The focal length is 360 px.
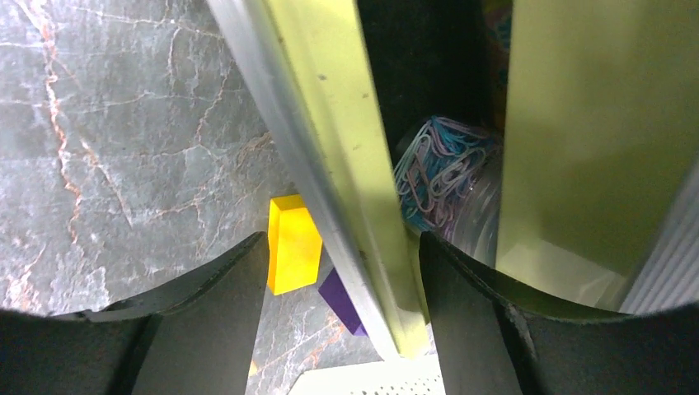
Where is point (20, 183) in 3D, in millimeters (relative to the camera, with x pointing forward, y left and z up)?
(109, 101, 5)

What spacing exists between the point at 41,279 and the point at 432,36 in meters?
0.185

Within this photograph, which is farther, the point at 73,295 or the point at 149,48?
the point at 73,295

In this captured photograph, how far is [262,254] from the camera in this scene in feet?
0.445

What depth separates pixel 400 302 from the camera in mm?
129

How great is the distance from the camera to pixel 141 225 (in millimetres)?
137

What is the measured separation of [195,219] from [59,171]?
49 mm

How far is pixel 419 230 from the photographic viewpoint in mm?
145

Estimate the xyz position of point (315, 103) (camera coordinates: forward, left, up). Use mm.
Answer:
(79, 7, 21)

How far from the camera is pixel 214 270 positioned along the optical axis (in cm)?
9.8

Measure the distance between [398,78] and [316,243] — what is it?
3.47 inches

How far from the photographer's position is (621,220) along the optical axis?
75 mm

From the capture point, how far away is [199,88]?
12.5 cm

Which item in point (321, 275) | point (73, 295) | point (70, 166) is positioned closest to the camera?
point (70, 166)

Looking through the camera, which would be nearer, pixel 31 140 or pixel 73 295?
pixel 31 140

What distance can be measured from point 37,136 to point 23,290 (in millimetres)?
58

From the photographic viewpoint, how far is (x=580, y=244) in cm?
8.9

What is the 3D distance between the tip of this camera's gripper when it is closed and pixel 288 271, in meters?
0.043

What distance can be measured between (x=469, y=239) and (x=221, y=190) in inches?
4.05

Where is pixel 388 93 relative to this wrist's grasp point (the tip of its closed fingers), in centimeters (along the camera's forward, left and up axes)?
(1.4, -2.0, 6.5)

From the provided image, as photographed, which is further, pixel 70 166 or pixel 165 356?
pixel 70 166

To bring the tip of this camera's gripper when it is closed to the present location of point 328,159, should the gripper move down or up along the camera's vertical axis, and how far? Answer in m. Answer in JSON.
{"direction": "up", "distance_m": 0.026}

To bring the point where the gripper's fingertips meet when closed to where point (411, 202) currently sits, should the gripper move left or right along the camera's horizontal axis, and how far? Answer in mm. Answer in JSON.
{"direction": "right", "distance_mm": 28}

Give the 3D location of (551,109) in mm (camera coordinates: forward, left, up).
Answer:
(79, -46, 20)

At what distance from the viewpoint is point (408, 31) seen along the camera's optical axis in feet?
0.516

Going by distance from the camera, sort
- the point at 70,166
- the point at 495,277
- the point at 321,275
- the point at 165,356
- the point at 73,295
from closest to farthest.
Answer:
the point at 165,356, the point at 495,277, the point at 70,166, the point at 73,295, the point at 321,275

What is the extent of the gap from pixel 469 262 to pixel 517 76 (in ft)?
0.171
